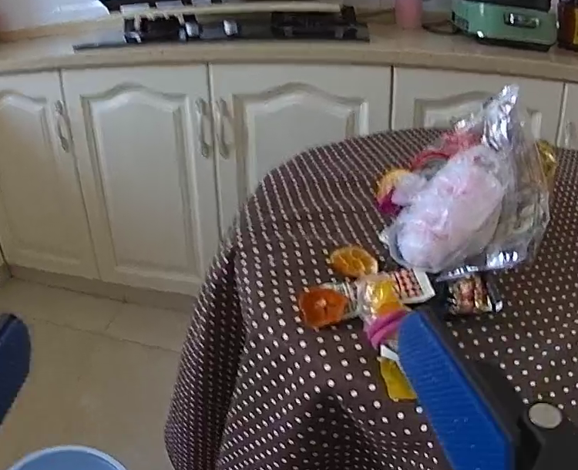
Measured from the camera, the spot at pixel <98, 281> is 142 cm away.
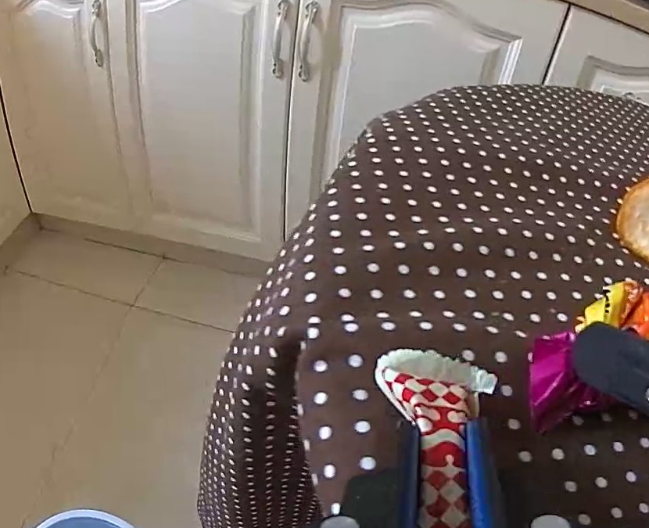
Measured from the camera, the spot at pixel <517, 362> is 15 cm away.
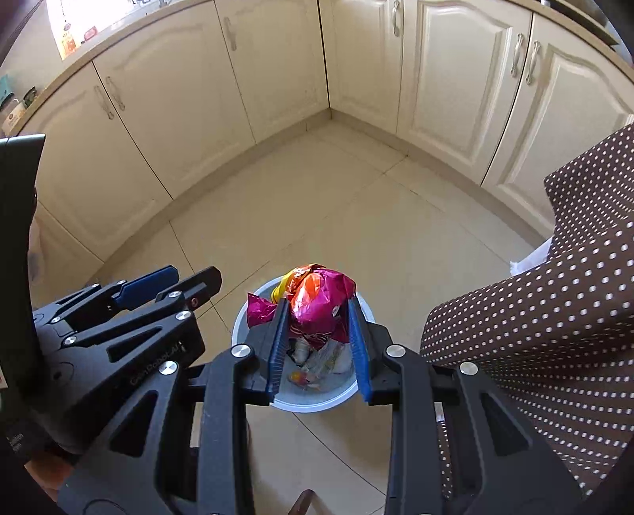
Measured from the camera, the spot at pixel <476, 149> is 66 cm away.
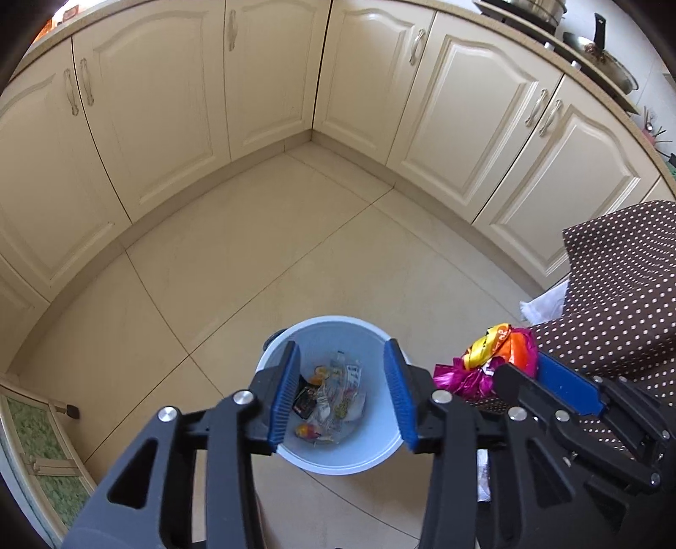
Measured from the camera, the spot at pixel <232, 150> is 80 cm away.
